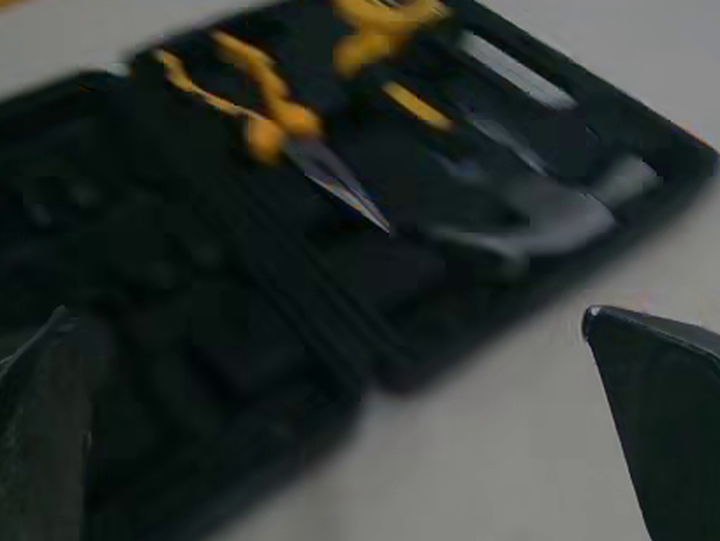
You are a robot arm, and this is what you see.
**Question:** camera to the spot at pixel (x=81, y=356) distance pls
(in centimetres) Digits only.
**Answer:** 8.9

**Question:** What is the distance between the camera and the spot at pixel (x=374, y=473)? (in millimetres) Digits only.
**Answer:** 246

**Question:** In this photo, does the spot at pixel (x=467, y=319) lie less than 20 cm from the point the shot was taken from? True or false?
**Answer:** False

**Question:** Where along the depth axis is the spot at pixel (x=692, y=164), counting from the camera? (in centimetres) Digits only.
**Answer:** 33.3

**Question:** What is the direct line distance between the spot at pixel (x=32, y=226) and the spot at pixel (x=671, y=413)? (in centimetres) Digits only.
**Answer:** 26.8

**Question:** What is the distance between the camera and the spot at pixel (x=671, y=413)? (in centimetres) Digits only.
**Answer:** 8.3

